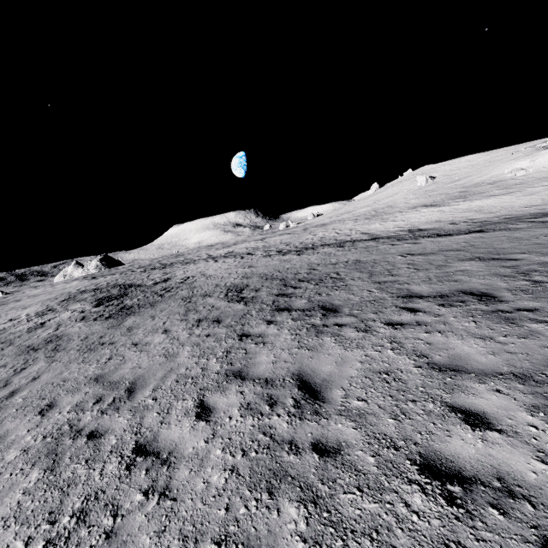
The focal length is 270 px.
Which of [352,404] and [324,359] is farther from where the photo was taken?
[324,359]

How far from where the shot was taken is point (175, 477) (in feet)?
12.0

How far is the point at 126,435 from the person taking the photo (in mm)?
4715

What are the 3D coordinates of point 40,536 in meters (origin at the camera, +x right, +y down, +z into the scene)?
(-2.74, 3.08, 3.22)

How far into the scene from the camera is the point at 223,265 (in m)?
28.1

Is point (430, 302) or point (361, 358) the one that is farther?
point (430, 302)

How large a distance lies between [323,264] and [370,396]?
13.1m

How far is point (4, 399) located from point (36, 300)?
32390mm

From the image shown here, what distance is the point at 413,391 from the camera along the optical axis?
4.33m

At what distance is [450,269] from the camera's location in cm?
1046

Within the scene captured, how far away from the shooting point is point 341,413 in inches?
165

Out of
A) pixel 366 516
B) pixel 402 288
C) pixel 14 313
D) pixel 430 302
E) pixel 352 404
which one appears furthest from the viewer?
pixel 14 313

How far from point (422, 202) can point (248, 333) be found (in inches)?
1654

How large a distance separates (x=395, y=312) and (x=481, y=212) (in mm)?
24178

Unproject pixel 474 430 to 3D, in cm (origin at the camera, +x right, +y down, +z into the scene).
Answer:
(251, 196, 343)

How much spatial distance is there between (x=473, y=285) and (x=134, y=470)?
9487 millimetres

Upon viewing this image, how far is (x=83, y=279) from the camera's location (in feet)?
187

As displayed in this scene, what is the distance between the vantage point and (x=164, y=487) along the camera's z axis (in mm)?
3529

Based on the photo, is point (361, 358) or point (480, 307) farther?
point (480, 307)

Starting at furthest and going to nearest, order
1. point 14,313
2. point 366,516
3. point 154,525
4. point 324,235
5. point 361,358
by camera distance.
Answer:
point 324,235 → point 14,313 → point 361,358 → point 154,525 → point 366,516

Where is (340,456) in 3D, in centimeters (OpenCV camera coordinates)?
(84, 230, 345)

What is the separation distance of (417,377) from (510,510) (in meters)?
2.18

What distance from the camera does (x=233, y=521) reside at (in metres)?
2.93
